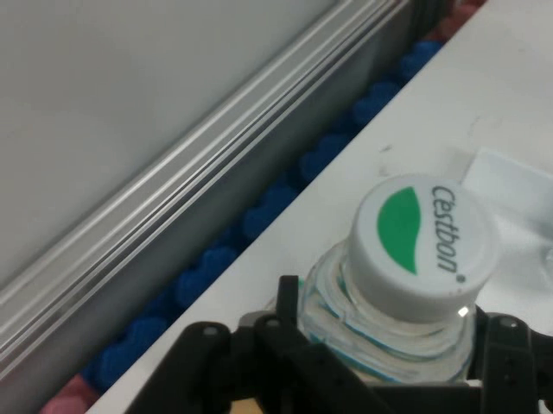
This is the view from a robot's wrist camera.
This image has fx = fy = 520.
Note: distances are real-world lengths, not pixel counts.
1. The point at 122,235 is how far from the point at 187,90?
Roughly 18.8cm in a straight line.
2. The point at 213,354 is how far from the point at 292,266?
Roughly 43.7cm in a straight line.
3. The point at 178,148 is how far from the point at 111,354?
Roughly 28.7cm in a straight line.
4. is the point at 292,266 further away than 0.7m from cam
No.
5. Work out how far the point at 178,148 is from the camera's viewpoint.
Roughly 65.6cm from the viewpoint.
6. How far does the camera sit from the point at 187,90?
That's 61.3cm.
